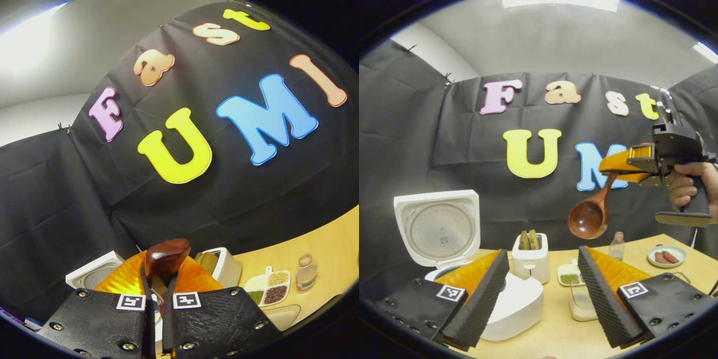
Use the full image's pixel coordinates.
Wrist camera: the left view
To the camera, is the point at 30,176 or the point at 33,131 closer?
the point at 30,176

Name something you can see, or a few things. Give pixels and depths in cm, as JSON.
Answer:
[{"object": "wooden spoon", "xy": [166, 259], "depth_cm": 8.3}, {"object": "chopstick holder", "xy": [223, 267], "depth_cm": 39.1}]

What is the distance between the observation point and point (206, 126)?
1.884ft

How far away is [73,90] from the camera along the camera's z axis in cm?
147.1

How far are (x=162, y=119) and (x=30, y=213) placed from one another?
0.984 m

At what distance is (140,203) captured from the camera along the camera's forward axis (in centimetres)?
81.9

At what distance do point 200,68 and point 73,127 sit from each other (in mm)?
877

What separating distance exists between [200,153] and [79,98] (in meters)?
2.122

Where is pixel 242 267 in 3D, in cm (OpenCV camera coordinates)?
(25.5, 37.5, 49.5)

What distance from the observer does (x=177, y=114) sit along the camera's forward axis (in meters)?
0.604

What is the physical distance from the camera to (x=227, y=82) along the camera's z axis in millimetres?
479

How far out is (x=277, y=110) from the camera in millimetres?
434

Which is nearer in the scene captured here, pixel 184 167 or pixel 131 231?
pixel 184 167

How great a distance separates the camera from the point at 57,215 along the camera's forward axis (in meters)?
0.777

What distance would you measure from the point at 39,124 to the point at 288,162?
232.2 cm

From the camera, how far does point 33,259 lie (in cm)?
52.7

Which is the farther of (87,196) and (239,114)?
(87,196)

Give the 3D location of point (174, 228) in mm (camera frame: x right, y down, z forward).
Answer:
(-22, 283, 781)
